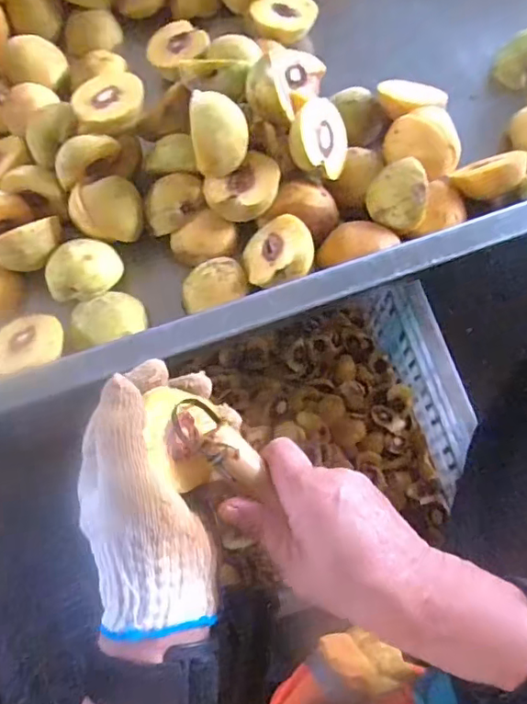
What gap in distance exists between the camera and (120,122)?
0.439 metres

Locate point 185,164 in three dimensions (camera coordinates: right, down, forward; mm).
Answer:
(-62, -151, 443)

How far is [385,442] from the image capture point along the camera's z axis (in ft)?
2.129

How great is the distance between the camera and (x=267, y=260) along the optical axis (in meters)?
0.428

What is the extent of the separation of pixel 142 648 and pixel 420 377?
1.468 feet

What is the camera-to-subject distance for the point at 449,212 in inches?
17.65

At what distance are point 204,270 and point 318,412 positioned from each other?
28.0 centimetres

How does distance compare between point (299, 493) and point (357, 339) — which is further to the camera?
point (357, 339)

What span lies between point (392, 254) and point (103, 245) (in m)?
0.225

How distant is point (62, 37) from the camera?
1.805 feet

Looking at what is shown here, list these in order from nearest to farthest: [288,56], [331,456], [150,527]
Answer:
[150,527], [288,56], [331,456]

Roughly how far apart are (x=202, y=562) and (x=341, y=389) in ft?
1.327

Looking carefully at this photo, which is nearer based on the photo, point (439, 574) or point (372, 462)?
point (439, 574)

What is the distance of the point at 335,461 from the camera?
0.605 metres

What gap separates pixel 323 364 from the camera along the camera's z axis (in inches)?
28.80

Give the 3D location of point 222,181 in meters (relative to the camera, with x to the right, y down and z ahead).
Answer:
(-0.033, -0.136, 0.438)

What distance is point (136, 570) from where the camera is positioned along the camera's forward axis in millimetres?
257

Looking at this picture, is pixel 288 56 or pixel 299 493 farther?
pixel 288 56

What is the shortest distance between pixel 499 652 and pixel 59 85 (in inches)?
22.05

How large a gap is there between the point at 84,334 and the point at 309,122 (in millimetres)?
239

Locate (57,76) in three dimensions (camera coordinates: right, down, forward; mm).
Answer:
(-193, -258, 516)

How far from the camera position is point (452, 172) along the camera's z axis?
17.81 inches

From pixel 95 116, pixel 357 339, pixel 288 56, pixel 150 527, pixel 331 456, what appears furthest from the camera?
pixel 357 339
